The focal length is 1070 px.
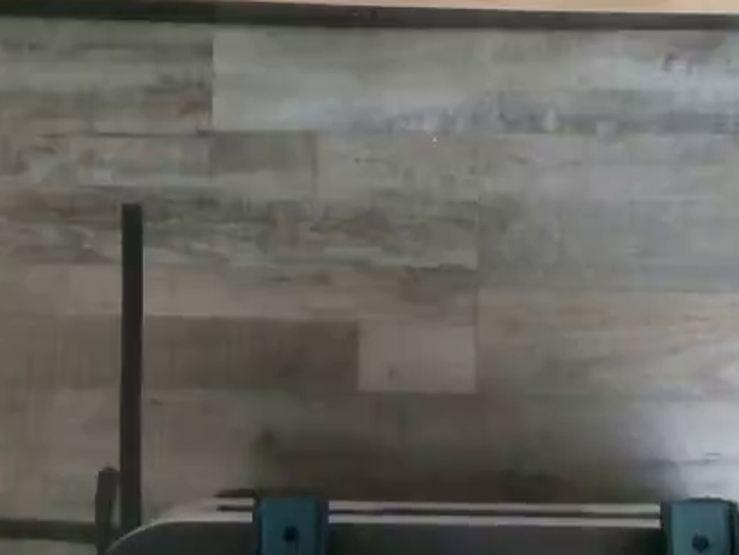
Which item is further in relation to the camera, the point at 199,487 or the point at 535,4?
the point at 199,487

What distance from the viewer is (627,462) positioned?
0.948m

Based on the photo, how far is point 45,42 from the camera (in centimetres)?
100.9

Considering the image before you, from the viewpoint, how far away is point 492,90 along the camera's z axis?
0.980 m

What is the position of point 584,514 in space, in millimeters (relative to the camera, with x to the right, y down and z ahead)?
(134, 148, 670)

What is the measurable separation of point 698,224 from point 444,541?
45.4 cm

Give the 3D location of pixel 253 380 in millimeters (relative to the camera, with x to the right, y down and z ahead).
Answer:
(-105, 93, 976)

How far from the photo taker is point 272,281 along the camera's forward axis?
981 mm

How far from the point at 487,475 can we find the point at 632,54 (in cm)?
40.0

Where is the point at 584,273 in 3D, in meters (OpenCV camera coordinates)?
(0.193, -0.004, 0.962)

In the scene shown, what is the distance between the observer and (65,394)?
98.7 cm

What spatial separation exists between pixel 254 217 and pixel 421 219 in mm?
152

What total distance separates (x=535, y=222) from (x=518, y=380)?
0.467 ft

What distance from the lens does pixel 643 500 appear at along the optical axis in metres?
0.945

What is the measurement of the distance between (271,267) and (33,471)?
28.2cm

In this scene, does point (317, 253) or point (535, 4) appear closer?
point (535, 4)

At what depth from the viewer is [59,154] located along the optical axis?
1.000 meters

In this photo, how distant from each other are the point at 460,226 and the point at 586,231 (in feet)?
0.369

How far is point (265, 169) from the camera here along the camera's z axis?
98.8 centimetres

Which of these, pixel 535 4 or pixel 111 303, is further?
pixel 111 303

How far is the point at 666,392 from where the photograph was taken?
950mm
